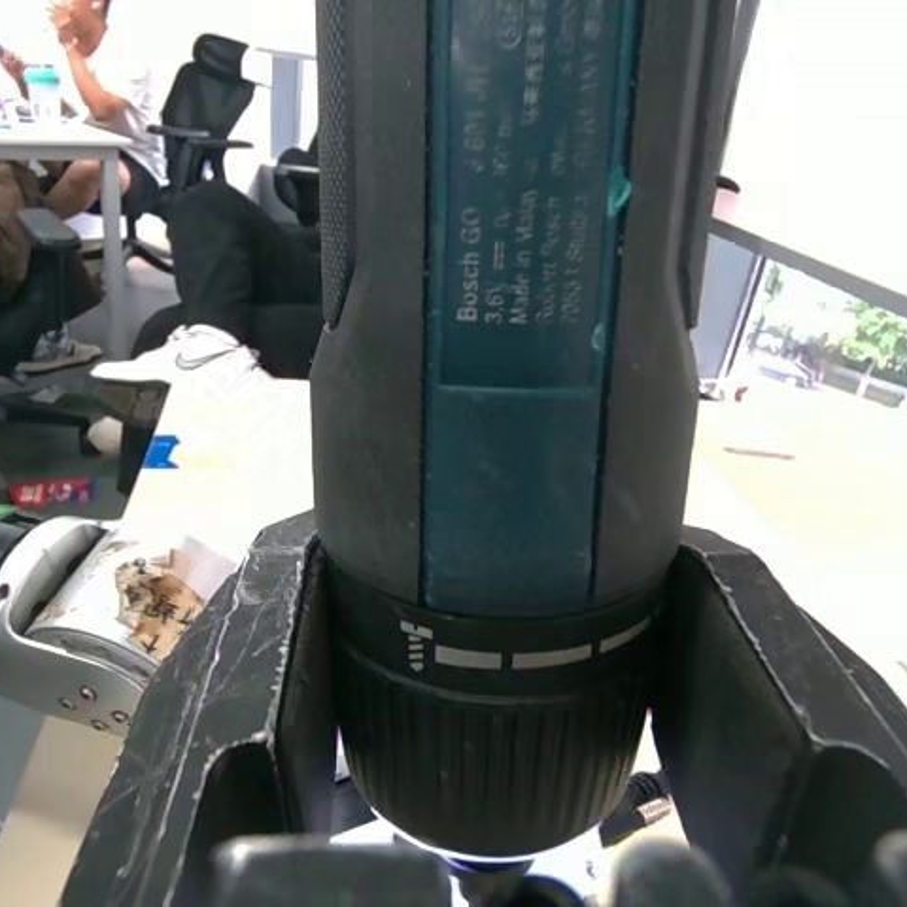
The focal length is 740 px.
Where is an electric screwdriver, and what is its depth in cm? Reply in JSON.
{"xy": [518, 150], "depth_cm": 5.7}
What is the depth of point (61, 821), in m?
0.25
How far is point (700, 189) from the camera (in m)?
0.06
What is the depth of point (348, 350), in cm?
6.6
